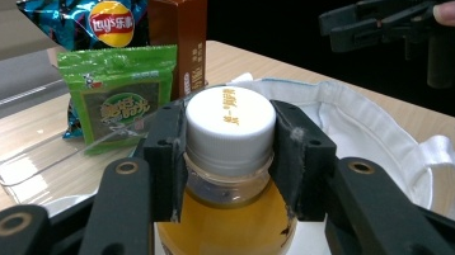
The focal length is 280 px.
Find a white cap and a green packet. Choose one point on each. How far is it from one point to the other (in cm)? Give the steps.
White cap: at (229, 112), depth ≈ 8.5 cm
Green packet: at (117, 79), depth ≈ 28.2 cm
Offset in the image plane ≈ 10.0 cm
Depth offset = 28.2 − 8.5 = 19.7 cm
Total distance = √(offset in the image plane² + depth offset²) = √(10.0² + 19.7²) = 22.1 cm
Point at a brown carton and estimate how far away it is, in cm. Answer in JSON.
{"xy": [177, 8], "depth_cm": 29.1}
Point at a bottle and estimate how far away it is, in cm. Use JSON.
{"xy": [235, 222], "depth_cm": 8.3}
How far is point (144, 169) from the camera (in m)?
0.067
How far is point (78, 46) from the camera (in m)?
0.323
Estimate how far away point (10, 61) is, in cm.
211.9
